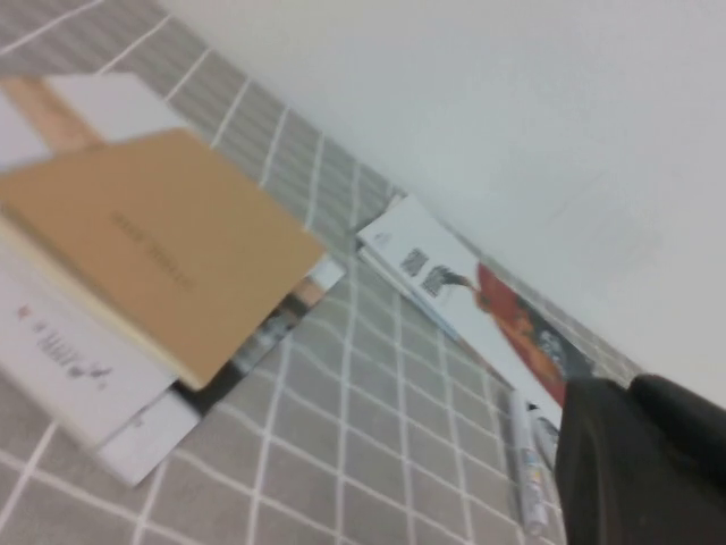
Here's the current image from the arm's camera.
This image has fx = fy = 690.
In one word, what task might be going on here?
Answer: Organizing
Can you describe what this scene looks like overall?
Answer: Several books or booklets lie on a dark grey surface crossed by a grid of pale lines, with a plain pale wall behind. A brown-covered one rests on top of others at the left, and a white one with a red and dark picture lies near the wall. Part of a dark object shows at the lower right edge, next to a slim whitish item.
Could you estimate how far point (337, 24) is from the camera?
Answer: 693 millimetres
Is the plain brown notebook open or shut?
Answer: The brown notebook is shut.
